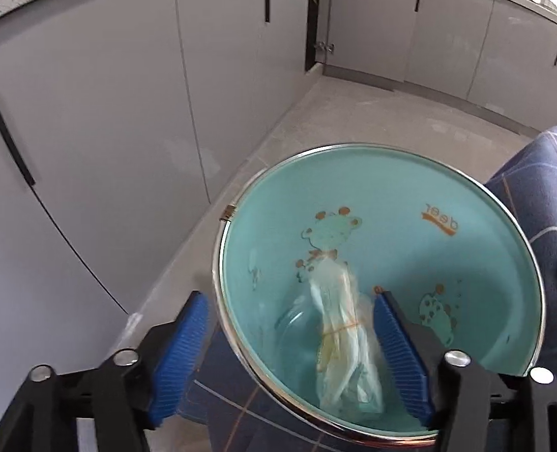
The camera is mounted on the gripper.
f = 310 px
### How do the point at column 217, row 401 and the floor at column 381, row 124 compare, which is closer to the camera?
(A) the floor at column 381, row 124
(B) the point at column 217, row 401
B

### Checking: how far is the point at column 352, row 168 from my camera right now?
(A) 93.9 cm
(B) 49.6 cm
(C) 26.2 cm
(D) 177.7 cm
C

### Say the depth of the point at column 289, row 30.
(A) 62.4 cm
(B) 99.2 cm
B

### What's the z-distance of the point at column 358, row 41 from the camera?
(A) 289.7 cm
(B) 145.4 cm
B

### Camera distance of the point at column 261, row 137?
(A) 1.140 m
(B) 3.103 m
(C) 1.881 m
A

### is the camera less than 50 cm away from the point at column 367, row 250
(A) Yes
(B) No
A

